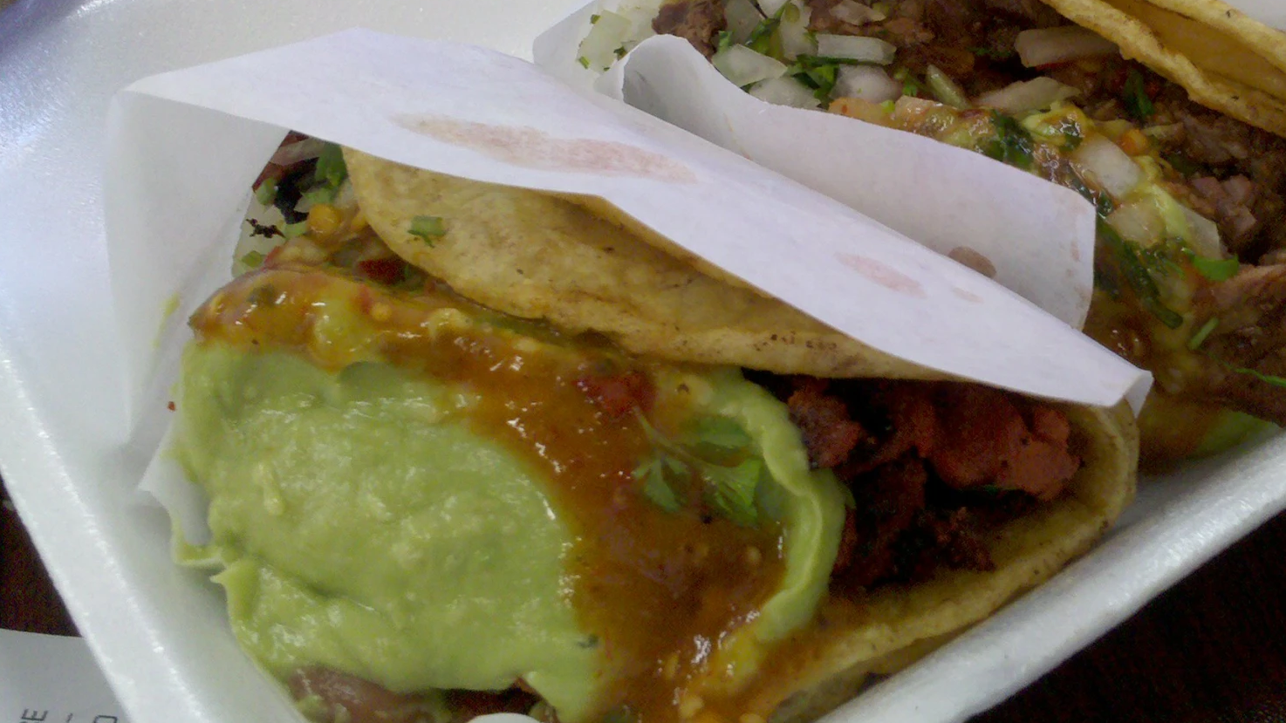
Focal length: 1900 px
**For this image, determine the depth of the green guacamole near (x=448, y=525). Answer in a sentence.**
In camera coordinates, the green guacamole near (x=448, y=525) has a depth of 21.3 cm.

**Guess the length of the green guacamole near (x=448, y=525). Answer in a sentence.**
The span of the green guacamole near (x=448, y=525) along its longest direction is 7.3 cm.

